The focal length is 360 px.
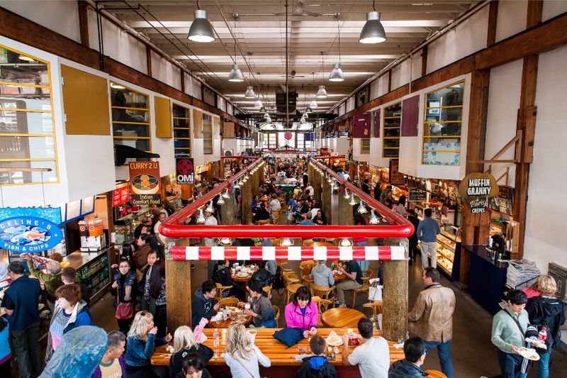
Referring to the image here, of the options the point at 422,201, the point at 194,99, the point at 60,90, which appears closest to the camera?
the point at 60,90

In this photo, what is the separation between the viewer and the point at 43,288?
20.8 ft

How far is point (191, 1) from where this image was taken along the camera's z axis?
7.87 metres

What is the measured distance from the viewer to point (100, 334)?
1.87m

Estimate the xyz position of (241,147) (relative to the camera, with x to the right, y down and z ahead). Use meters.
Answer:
(-3.44, -3.35, 29.31)

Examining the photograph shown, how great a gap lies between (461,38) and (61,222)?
9.81 meters

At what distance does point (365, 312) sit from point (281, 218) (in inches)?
366

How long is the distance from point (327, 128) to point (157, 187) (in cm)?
2686

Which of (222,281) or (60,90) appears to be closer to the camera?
(60,90)

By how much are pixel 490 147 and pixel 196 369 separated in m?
7.39

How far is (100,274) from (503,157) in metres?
9.10

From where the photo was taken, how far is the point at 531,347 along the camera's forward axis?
4.54 metres

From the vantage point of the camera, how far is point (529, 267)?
20.6 feet

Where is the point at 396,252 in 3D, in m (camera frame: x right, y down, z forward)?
(1.33, 0.74, 4.21)

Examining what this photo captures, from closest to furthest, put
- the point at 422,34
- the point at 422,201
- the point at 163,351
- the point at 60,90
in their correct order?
the point at 163,351 → the point at 60,90 → the point at 422,34 → the point at 422,201

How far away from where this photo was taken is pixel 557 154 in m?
5.81

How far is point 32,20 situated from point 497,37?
8433 millimetres

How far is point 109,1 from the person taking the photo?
7281 millimetres

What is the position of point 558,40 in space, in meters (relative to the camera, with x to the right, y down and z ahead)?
(4.11, -2.23, 5.38)

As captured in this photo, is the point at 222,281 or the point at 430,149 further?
the point at 430,149

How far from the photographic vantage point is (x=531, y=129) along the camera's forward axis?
6.24 m

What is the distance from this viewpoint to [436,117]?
28.6 ft

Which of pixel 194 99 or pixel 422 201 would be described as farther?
pixel 194 99
